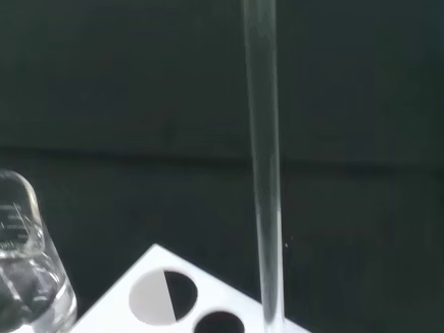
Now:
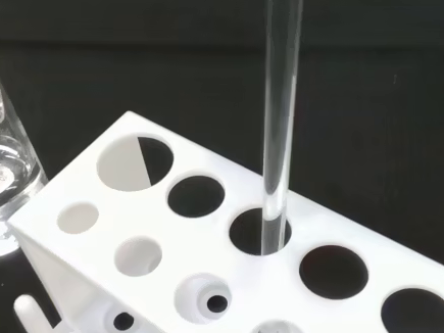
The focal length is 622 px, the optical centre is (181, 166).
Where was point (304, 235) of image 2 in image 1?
out of view
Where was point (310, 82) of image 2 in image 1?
[313, 197]
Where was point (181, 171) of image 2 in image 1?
[205, 306]
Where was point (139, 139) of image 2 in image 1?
[165, 273]
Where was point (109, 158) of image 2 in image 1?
[139, 291]
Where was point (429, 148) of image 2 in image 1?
[424, 266]
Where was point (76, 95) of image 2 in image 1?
[97, 204]
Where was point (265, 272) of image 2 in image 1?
out of view
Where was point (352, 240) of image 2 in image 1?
out of view
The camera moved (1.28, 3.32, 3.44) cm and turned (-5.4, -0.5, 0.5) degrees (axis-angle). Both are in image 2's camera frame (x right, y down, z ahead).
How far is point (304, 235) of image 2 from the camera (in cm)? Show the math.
Match in image 1: out of view, so can't triangulate
Depth by eye ≈ 21.2 cm
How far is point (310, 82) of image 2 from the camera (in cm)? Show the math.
Match in image 1: (313, 197)
Lens distortion: small
With the camera's turn undone = (313, 197) rotated by (5.4, 0.5, -0.5) degrees = (319, 137)
Disparity in y = 137 - 82 = 55 px
Pixels from centre = 137 - 166 = -29 px
Depth = (focal length · move down - pixels from centre · move ahead) / disparity = (622 · 3.32 - (-29) · 3.44) / 55 = (2065.04 - (-99.76)) / 55 = 2164.8 / 55 = 39.4 cm
